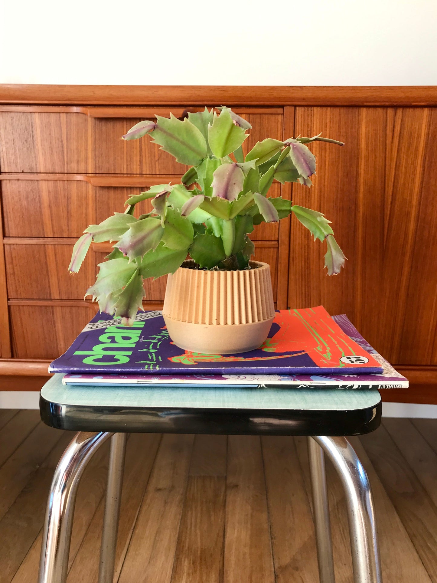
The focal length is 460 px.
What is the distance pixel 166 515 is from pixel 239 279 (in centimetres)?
68

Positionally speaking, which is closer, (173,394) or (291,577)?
(173,394)

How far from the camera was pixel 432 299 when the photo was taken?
1091mm

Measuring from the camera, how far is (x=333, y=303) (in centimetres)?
110

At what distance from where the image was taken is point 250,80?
4.52 ft

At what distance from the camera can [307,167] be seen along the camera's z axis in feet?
1.35

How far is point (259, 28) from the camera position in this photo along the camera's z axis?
1356 millimetres

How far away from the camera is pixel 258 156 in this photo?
0.48 meters

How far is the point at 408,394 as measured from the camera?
3.83ft

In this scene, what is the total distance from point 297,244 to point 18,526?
0.83 m

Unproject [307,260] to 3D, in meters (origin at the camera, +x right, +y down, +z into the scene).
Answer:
(0.21, -0.07, 1.08)

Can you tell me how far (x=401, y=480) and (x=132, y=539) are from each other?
628 millimetres

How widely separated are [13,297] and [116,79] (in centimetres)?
72

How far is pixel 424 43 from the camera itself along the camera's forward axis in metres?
1.33

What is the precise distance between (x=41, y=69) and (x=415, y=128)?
1066mm

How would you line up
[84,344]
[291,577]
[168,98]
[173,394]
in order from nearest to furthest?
1. [173,394]
2. [84,344]
3. [291,577]
4. [168,98]

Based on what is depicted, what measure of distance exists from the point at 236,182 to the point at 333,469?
94 centimetres

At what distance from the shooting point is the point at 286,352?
19.2 inches

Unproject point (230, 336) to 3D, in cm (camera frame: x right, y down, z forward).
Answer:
(1, 5, 47)

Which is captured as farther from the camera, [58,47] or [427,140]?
[58,47]

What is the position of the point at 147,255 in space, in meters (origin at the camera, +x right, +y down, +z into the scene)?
(-0.07, -0.03, 0.43)

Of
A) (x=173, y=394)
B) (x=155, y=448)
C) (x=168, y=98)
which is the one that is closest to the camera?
(x=173, y=394)

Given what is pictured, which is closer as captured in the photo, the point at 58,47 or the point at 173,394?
the point at 173,394
